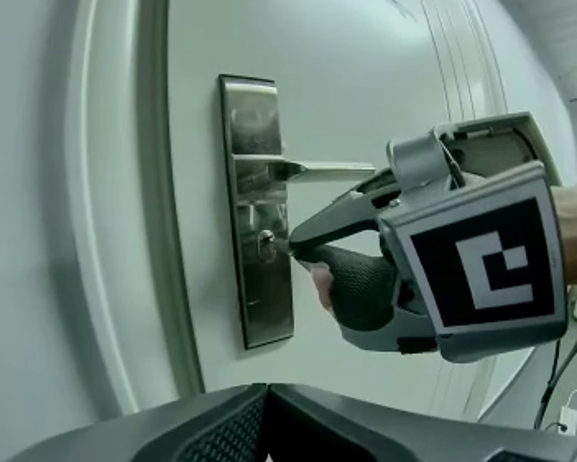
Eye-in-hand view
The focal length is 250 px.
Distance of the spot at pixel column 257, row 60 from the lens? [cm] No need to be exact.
Somewhere near 28 centimeters.
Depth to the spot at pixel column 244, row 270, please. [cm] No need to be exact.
Around 27 centimeters.
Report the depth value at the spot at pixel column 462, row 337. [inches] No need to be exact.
Roughly 3 inches from the viewpoint.
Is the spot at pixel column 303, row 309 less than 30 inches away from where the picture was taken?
yes
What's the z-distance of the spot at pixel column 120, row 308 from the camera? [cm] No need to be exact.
Its depth is about 22 centimeters.
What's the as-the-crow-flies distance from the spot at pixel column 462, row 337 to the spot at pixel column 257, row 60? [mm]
I'd say 338 millimeters.
